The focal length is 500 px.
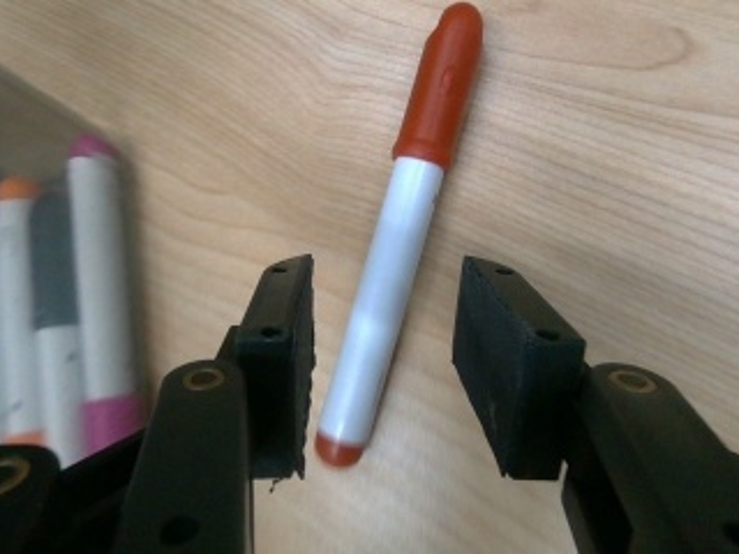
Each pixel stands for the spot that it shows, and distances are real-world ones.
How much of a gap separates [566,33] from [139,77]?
5.76 inches

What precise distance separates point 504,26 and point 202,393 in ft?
0.456

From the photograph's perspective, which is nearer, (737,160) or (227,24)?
(737,160)

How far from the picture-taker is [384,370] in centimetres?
14.4

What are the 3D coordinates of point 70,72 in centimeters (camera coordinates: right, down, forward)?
(-11.8, -8.1, 18.9)

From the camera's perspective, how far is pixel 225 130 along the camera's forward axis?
0.562 ft

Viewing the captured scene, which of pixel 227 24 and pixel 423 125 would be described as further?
pixel 227 24

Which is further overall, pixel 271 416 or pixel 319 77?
pixel 319 77

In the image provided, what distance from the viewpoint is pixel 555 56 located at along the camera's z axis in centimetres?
14.8

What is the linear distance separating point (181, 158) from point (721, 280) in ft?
0.551

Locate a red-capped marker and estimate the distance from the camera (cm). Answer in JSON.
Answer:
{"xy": [391, 266], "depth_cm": 14.0}

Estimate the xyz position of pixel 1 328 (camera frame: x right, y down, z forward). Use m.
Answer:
(-0.127, 0.018, 0.164)

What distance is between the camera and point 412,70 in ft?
0.516

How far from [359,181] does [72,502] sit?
120 millimetres

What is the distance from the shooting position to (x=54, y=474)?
5.5 centimetres

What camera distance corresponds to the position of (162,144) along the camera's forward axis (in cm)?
17.6

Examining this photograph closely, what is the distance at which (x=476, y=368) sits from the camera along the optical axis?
3.78 inches

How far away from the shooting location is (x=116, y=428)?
154 mm
